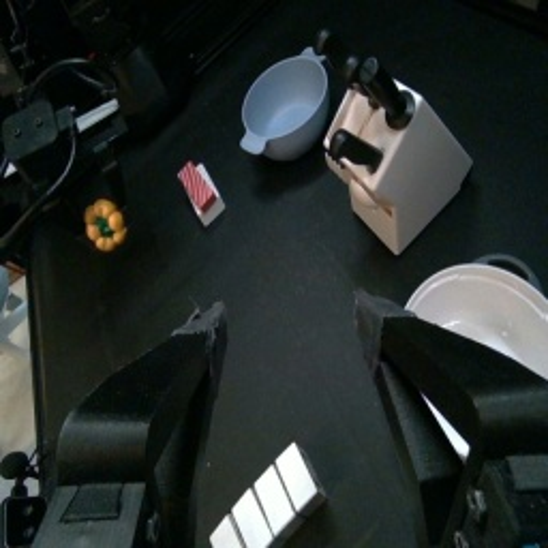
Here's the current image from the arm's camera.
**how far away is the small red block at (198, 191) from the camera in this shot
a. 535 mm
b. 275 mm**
a

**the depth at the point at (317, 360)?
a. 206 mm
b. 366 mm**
b

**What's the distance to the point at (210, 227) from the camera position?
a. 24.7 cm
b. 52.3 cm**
b

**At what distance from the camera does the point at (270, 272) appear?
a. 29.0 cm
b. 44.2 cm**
b

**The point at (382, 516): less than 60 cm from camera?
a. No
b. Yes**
b

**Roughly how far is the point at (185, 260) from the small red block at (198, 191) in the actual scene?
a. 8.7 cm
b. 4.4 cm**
a

